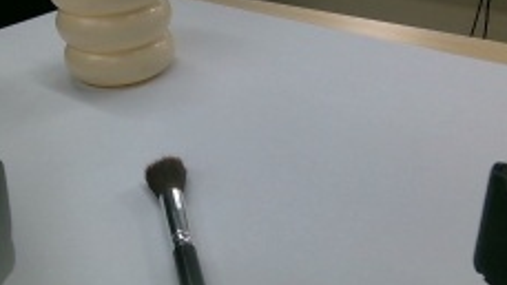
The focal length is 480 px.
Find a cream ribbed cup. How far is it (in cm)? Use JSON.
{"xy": [111, 16], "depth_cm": 38.8}
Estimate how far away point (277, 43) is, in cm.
47.7
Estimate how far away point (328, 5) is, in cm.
162.3
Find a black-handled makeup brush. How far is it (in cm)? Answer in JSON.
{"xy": [164, 173], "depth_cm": 28.6}
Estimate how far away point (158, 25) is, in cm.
41.0
